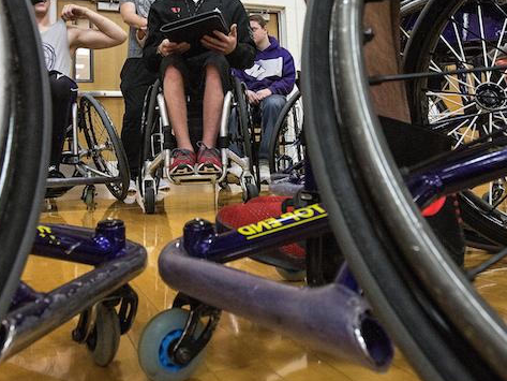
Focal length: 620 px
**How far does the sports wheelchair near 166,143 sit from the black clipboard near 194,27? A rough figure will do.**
0.7 m

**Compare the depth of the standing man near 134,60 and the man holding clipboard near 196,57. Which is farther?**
the standing man

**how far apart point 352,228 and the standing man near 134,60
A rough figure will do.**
3.6 m

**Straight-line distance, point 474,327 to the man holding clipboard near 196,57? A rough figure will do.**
2.8 m

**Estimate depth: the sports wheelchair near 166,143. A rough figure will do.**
3.4 m

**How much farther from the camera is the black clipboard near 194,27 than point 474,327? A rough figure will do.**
2.3 m

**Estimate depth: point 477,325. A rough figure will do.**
0.9 m

